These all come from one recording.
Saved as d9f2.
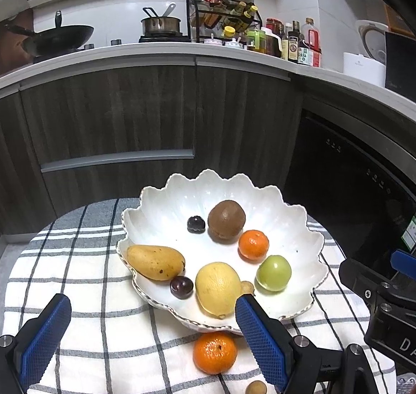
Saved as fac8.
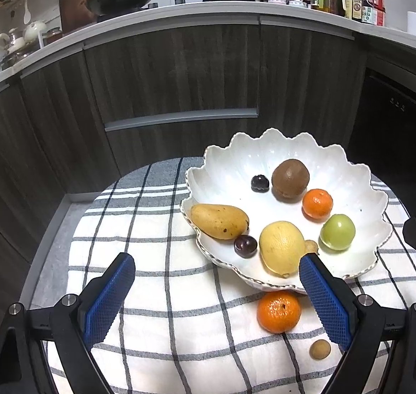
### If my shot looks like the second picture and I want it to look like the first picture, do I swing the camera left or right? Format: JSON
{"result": "right"}

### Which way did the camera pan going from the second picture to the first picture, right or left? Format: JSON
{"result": "right"}

